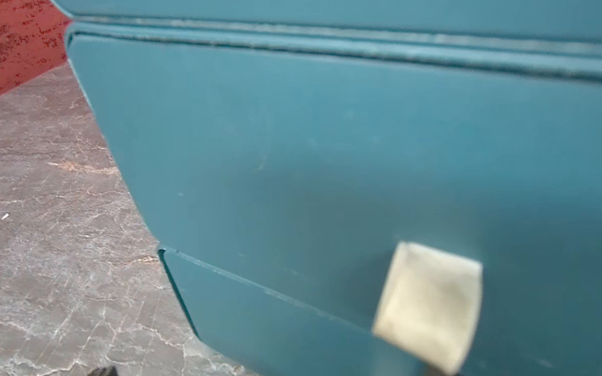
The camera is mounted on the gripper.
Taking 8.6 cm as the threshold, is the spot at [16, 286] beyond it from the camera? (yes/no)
Yes
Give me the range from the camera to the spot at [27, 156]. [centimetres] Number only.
31.0
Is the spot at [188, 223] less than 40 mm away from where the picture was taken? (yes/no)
No
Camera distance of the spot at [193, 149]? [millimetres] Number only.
89
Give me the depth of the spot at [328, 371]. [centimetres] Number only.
12.6
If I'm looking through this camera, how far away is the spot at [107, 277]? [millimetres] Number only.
206
